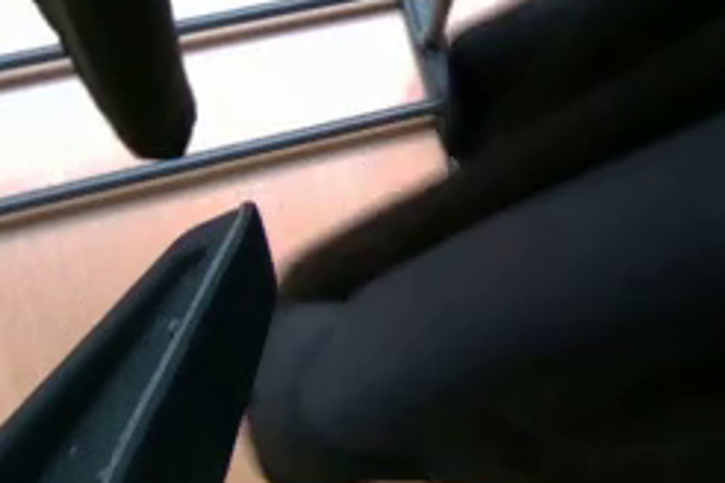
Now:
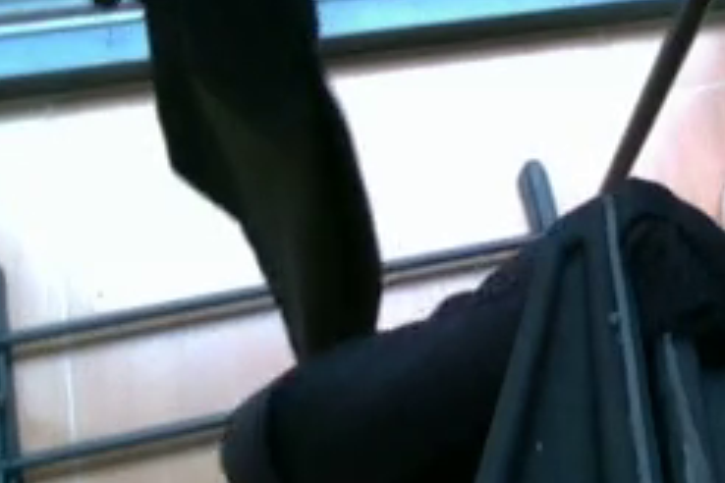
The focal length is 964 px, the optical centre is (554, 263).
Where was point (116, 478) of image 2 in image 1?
out of view
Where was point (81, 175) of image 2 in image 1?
out of view
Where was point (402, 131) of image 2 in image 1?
out of view
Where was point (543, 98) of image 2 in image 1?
out of view
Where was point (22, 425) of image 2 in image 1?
out of view
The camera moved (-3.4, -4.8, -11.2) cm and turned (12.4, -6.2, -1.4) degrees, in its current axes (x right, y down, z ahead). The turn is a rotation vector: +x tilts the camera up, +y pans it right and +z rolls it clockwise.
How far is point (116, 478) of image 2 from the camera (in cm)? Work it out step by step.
Same point in image 1: out of view, so can't triangulate
Depth ~ 120.8 cm
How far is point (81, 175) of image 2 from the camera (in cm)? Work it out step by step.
Same point in image 1: out of view, so can't triangulate
Depth ~ 134.6 cm
